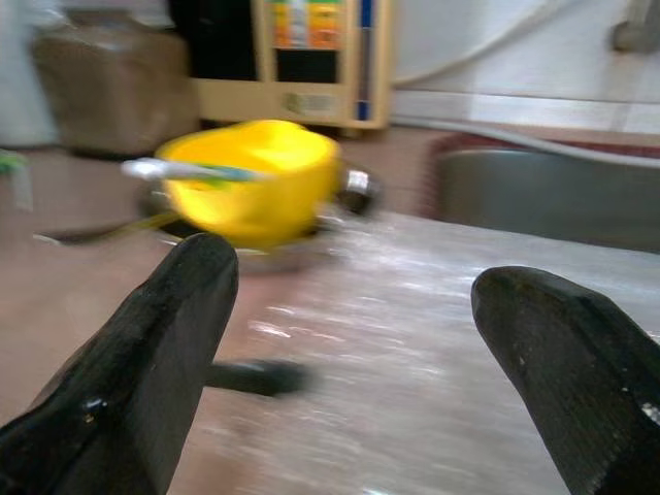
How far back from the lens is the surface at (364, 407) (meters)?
I'd estimate 0.135 meters.
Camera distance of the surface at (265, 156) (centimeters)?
Approximately 31.6 centimeters.
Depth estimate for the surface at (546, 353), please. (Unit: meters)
0.077 meters, roughly.
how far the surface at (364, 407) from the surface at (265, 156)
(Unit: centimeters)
Roughly 22.6 centimeters.
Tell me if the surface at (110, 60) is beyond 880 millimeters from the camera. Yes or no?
No.
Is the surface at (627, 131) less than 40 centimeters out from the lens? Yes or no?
No.
